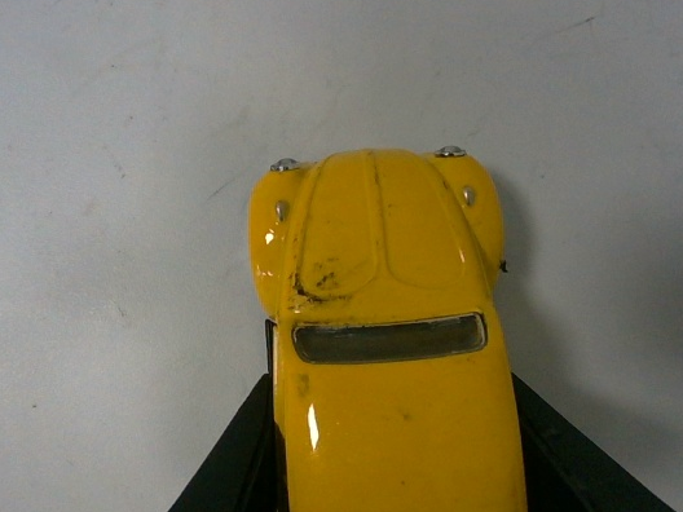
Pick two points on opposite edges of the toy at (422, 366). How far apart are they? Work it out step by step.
Actual size: about 3.6 cm
Opposite edges: (273, 377), (507, 360)
Apparent size = sqrt((507 - 273)^2 + (377 - 360)^2) = 235 px
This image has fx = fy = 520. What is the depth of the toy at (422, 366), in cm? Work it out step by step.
Distance from the camera = focal length * actual size / apparent size = 520 * 3.6 / 235 = 8.0 cm
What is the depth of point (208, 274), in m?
0.115
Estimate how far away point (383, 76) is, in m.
0.122
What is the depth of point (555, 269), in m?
0.115
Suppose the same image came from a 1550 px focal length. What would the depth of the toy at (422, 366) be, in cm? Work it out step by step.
Distance from the camera = focal length * actual size / apparent size = 1550 * 3.6 / 235 = 23.7 cm
